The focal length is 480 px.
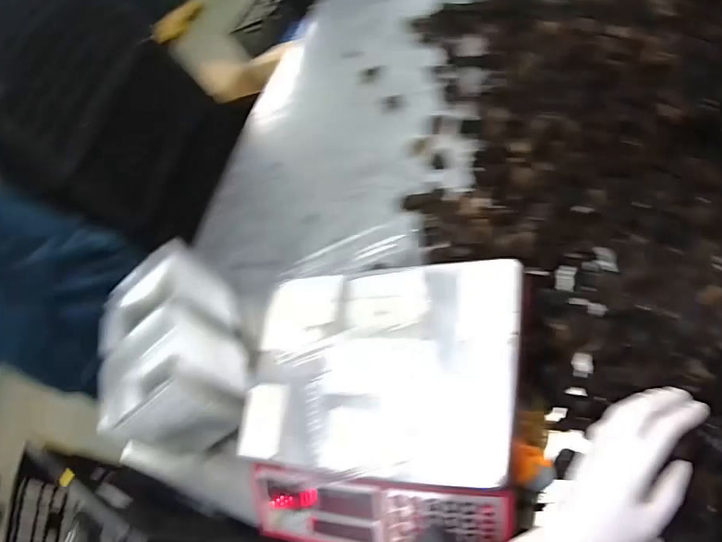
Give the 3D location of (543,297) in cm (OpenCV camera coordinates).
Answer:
(21.0, 2.9, 52.9)

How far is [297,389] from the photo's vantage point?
0.492 meters

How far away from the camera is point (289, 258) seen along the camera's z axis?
2.517ft

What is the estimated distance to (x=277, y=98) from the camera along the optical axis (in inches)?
42.13

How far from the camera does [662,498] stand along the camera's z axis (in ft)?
0.823

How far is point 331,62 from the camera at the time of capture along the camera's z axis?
3.346ft

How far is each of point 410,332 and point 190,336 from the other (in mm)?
310

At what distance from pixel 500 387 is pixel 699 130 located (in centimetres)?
35.7

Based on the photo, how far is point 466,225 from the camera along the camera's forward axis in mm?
632

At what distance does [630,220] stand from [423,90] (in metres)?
0.454

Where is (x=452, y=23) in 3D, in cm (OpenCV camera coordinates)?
(17.5, -50.1, 87.2)

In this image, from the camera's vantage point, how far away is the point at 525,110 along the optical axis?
623mm

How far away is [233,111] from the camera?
165.0cm

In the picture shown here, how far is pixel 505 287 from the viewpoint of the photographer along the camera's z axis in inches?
17.43

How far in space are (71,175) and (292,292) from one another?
2.382ft

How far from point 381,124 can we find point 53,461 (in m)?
0.770

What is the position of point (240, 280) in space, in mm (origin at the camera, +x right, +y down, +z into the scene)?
(-203, 16, 795)
